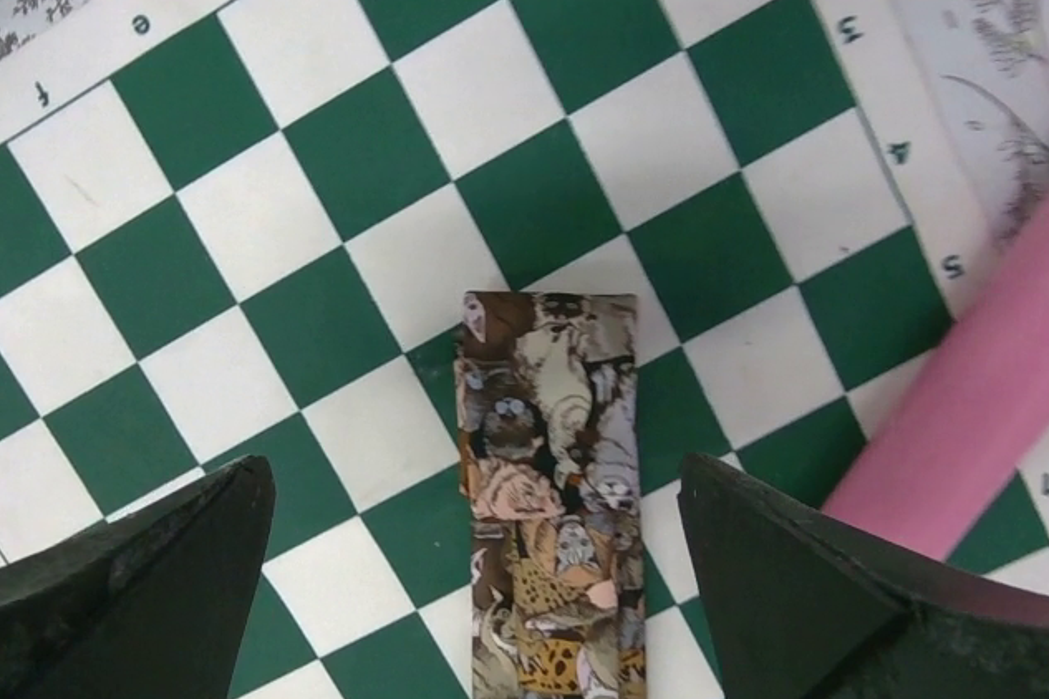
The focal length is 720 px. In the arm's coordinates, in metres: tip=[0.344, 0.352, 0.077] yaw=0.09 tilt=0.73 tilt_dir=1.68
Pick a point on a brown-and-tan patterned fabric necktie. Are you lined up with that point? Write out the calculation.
Brown-and-tan patterned fabric necktie: pixel (546, 351)
Spot straight below the gripper: (478, 435)
Error right in the picture: about 0.017 m
Error up in the picture: about 0.021 m
Picture right, in the arm's axes = (cos(yaw), sin(yaw)) = (cos(0.09), sin(0.09)) = (0.996, 0.090)
Picture up, in the arm's axes = (-sin(yaw), cos(yaw)) = (-0.090, 0.996)
Move = error right * picture right + error up * picture up = 0.017 * (0.996, 0.090) + 0.021 * (-0.090, 0.996) = (0.015, 0.022) m
Goal = tip + move = (0.344, 0.352) + (0.015, 0.022) = (0.359, 0.374) m
Length of the move = sqrt(0.015^2 + 0.022^2) = 0.027 m
Lined up (within 0.02 m)? 0.027 >= 0.02, so no
